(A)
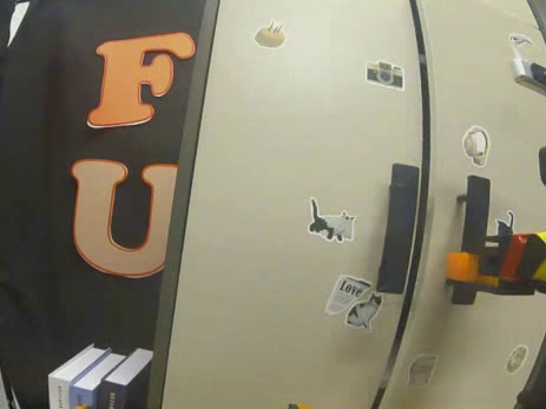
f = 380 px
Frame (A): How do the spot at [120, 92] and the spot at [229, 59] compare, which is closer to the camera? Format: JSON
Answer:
{"result": "spot at [229, 59]"}
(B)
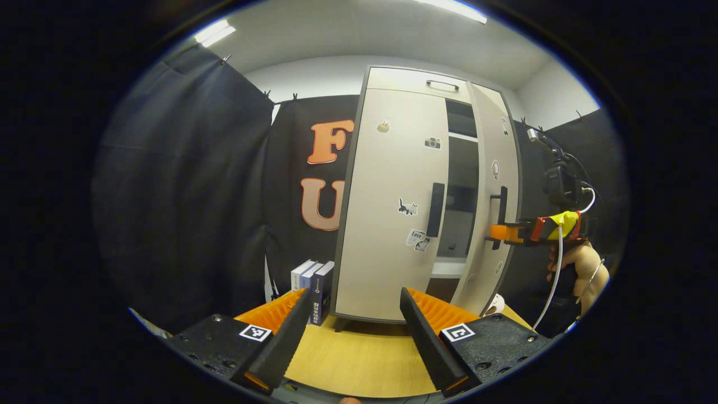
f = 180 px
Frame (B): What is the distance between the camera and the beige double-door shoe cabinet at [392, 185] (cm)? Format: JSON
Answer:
{"result_cm": 45.3}
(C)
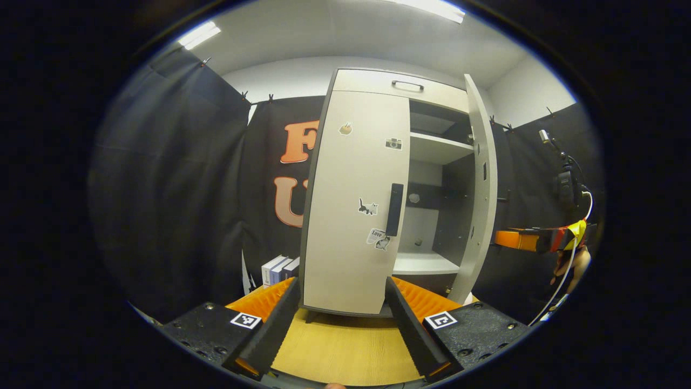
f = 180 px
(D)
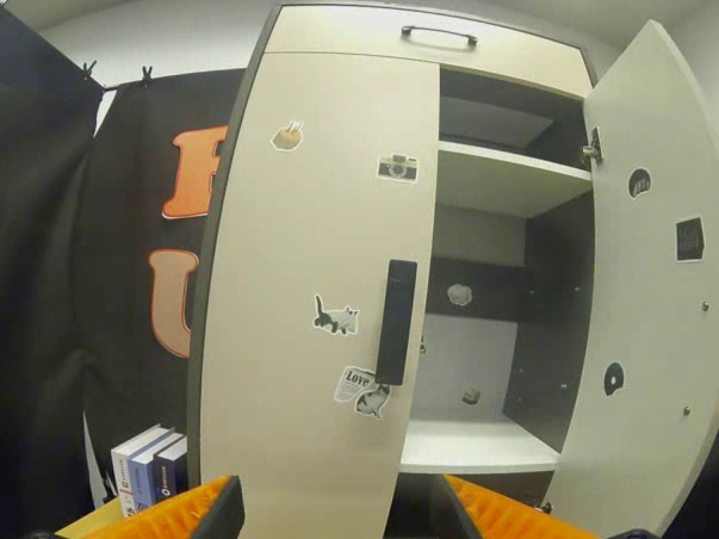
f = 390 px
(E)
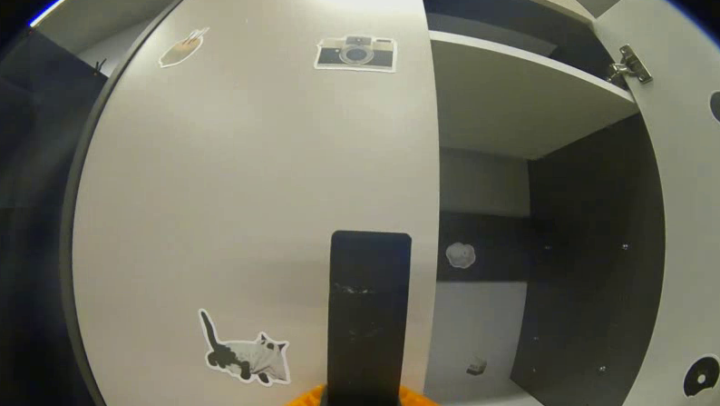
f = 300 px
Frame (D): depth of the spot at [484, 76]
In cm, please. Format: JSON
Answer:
{"result_cm": 48.6}
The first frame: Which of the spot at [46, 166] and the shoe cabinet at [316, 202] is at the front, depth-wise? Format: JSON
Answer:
{"result": "shoe cabinet at [316, 202]"}
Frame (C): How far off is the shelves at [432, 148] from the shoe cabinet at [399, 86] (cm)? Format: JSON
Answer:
{"result_cm": 27.6}
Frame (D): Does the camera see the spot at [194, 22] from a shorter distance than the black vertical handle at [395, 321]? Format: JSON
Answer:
{"result": false}
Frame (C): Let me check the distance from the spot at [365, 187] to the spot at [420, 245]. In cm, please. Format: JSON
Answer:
{"result_cm": 50.1}
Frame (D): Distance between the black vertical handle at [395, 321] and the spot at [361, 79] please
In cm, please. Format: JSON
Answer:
{"result_cm": 37.0}
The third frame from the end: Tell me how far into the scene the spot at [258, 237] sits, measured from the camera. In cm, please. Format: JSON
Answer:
{"result_cm": 101.1}
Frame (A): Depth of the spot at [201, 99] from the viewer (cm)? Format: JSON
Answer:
{"result_cm": 40.5}
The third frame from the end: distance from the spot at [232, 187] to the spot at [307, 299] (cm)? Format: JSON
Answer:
{"result_cm": 90.4}
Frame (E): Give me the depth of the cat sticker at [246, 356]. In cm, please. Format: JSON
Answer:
{"result_cm": 13.5}
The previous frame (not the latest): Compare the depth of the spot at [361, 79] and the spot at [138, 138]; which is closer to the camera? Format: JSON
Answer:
{"result": "spot at [361, 79]"}
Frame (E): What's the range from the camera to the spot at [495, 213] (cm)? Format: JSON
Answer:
{"result_cm": 46.2}
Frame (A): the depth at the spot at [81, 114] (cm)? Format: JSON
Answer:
{"result_cm": 89.5}
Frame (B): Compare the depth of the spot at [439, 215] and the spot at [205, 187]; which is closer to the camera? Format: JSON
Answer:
{"result": "spot at [439, 215]"}
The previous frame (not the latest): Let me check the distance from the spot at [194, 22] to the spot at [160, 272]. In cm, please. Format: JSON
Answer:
{"result_cm": 109.1}
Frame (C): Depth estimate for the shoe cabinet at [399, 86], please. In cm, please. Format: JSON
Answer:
{"result_cm": 46.2}
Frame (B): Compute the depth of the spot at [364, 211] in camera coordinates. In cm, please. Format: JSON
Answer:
{"result_cm": 46.2}
